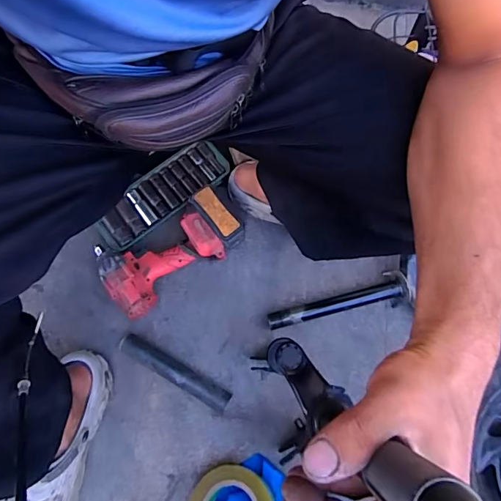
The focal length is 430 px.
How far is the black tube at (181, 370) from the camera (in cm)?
70.7
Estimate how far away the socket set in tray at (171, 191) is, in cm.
81.5
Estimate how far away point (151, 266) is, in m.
0.723
